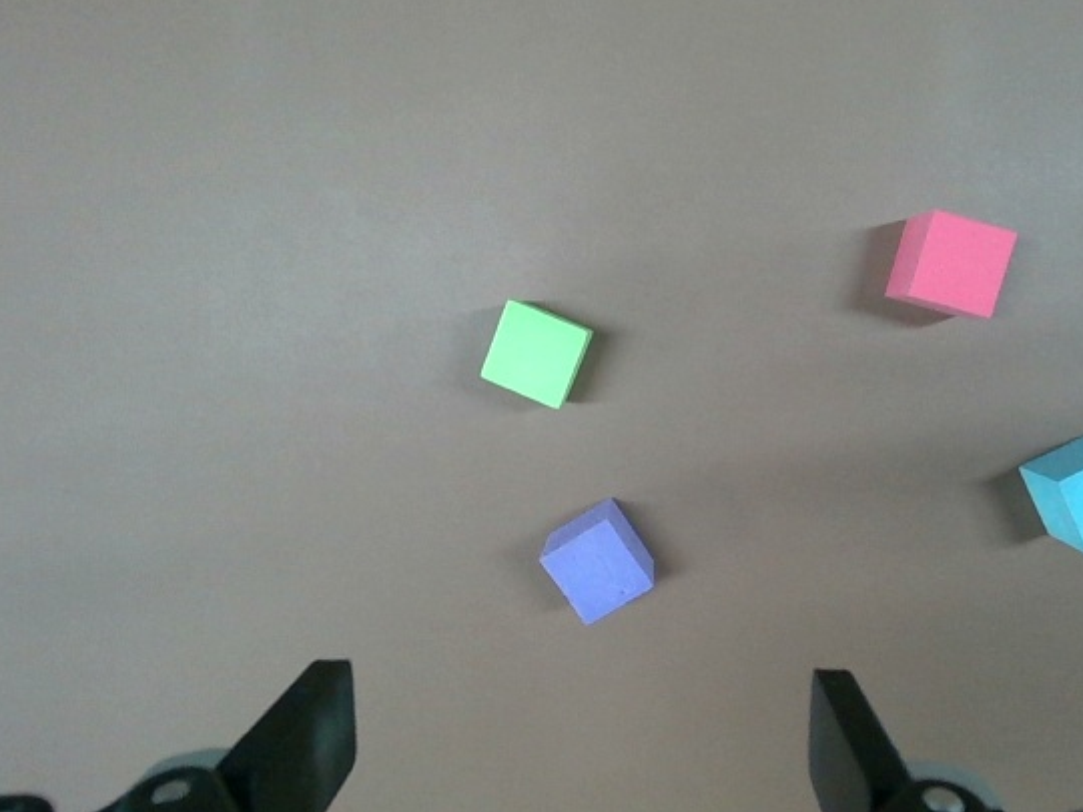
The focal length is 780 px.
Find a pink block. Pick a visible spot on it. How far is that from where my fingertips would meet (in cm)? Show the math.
Where the fingertips would meet: at (583, 707), depth ≈ 16.4 cm
Pink block: at (953, 259), depth ≈ 53.3 cm
Forward = object depth - fingertip depth = 53.3 - 16.4 = 36.9 cm
Right of the fingertips ≈ 23.1 cm
Down from the fingertips ≈ -16.8 cm
Straight-line distance = √(forward² + right² + down²) = √(36.9² + 23.1² + (-16.8)²) = 46.7 cm
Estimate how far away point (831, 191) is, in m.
0.586
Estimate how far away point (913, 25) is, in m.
0.569
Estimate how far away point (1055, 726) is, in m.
0.639
